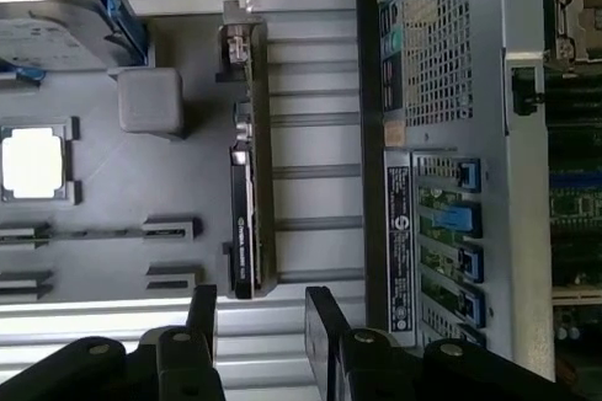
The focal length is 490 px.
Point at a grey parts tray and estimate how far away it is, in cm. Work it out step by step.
Pixel: (133, 225)
Endpoints: (107, 74), (116, 298)
Apparent size = √((116 − 107)² + (298 − 74)²) = 224 px
Real size ≈ 16.5 cm
Distance from the camera = focal length × real size / apparent size = 490 × 16.5 / 224 = 36.1 cm
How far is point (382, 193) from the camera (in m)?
0.348
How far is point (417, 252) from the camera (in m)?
0.341
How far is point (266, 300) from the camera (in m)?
0.366
